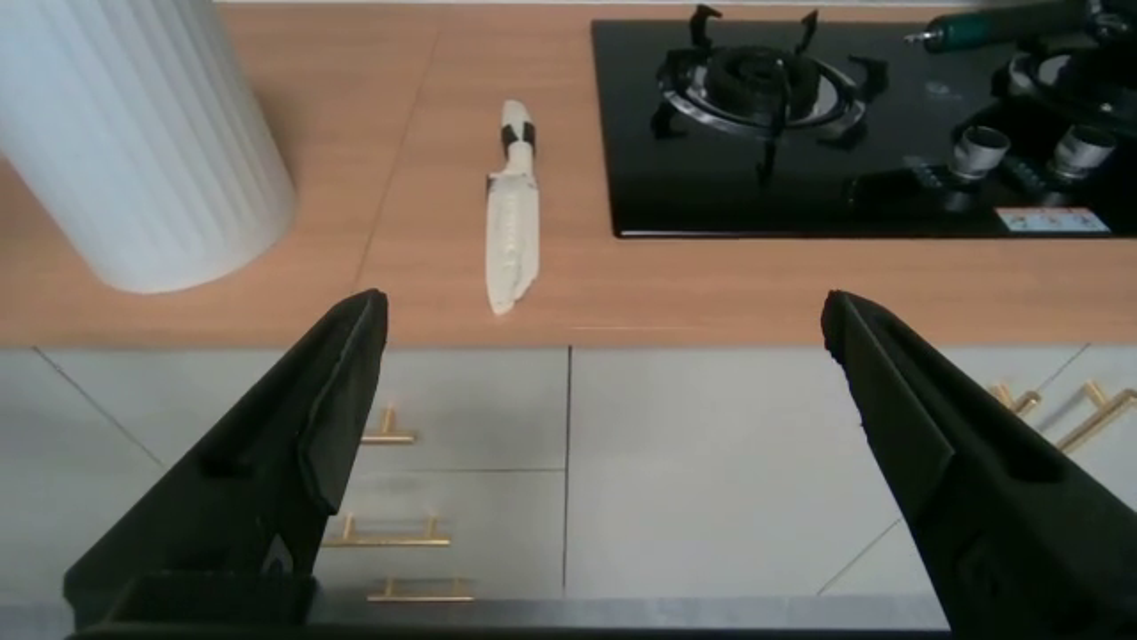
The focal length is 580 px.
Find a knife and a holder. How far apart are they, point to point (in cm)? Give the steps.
Knife: pixel (512, 226), depth: about 46.3 cm
Holder: pixel (132, 132), depth: about 33.7 cm
Difference in the image plane: about 21.5 cm
Depth difference = 46.3 - 33.7 = 12.6 cm
Straight-line distance = sqrt(difference in the image plane^2 + depth difference^2) = sqrt(21.5^2 + 12.6^2) = 24.9 cm
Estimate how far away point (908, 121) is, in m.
0.607
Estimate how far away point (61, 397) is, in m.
0.490
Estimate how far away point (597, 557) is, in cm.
81.8
